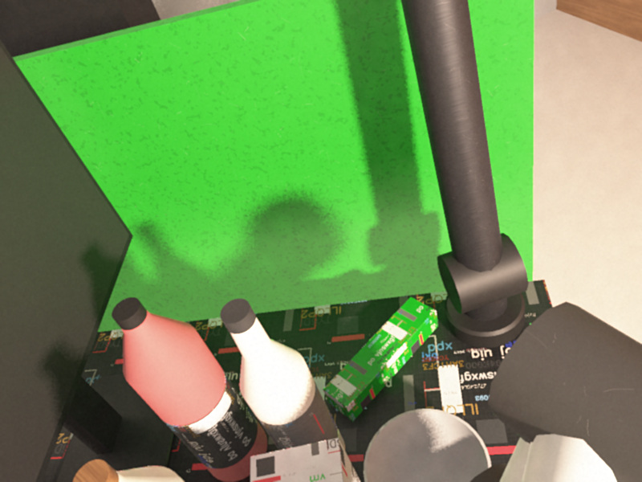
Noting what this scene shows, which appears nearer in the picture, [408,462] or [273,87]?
[408,462]

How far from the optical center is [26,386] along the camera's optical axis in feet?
2.112

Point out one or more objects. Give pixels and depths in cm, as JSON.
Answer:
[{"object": "box", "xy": [380, 358], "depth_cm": 75.8}, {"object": "bottle", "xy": [188, 390], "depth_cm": 59.2}]

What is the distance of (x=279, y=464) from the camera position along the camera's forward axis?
0.562m

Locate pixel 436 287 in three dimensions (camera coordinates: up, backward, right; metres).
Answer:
(-0.088, -1.051, 0.219)

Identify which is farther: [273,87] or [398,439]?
[273,87]

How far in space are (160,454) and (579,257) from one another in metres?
1.721

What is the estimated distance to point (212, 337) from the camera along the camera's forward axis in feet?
3.001

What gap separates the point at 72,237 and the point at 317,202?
37.6 cm

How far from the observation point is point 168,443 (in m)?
0.782

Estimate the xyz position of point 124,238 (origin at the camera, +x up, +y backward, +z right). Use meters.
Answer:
(0.005, -0.912, -0.323)

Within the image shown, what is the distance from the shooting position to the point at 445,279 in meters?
0.751

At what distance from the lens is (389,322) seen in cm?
79.8

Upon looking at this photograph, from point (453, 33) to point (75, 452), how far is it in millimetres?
758

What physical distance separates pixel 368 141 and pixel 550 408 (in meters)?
0.550

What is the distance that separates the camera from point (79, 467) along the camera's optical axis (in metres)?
0.791

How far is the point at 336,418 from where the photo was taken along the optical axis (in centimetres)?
75.3

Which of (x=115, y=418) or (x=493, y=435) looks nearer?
(x=493, y=435)
